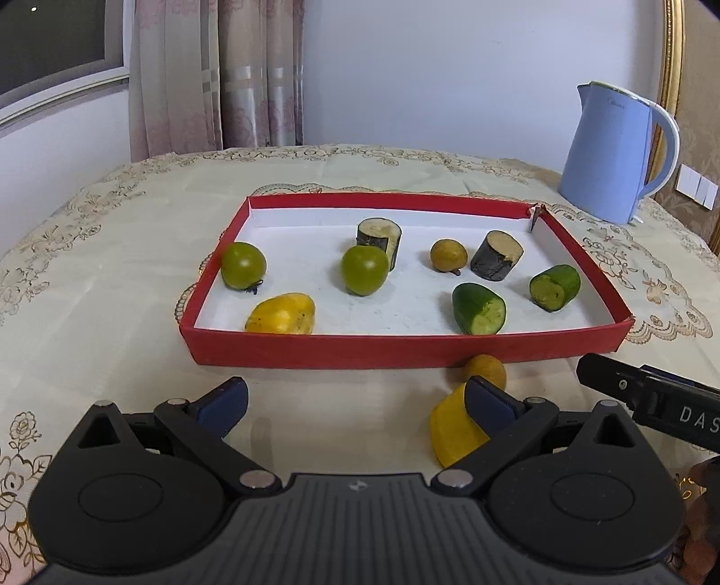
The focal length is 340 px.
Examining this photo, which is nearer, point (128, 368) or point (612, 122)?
point (128, 368)

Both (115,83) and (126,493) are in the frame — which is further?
(115,83)

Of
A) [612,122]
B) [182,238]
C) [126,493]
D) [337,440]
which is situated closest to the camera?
[126,493]

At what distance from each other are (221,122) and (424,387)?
899 mm

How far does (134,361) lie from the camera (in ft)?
0.61

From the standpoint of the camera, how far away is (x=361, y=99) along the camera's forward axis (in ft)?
3.55

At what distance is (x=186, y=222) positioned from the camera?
342 mm

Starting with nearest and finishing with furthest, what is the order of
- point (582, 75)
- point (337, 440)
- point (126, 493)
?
1. point (126, 493)
2. point (337, 440)
3. point (582, 75)

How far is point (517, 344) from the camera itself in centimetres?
18.4

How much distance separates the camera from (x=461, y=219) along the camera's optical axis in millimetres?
333

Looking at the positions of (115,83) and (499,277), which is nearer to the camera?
(499,277)

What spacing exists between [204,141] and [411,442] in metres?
0.88

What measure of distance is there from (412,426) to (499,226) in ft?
0.84

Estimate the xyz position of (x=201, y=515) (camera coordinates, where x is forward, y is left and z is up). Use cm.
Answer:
(4.6, 2.8, -3.8)

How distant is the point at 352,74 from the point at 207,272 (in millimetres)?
1152

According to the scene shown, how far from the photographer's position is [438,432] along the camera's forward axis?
151mm

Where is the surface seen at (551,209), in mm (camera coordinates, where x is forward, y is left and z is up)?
(418, -281, 130)

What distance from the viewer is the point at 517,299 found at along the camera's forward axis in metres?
0.25

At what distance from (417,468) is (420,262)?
0.18m

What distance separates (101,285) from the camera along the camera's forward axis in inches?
9.70

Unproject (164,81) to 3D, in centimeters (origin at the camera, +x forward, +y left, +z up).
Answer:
(61.5, 48.9, 55.3)

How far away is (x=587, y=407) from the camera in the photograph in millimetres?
174

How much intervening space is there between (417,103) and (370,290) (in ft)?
3.43
